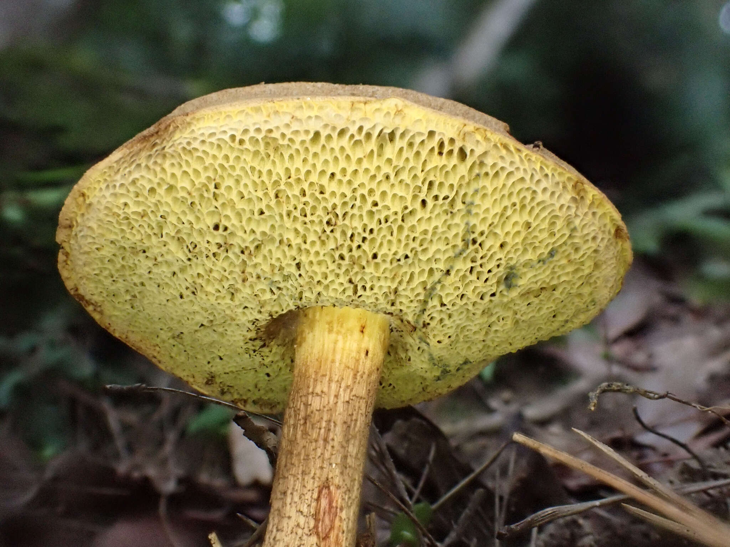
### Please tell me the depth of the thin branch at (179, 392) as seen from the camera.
82mm

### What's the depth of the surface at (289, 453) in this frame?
77mm

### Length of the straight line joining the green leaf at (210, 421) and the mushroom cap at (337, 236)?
64mm

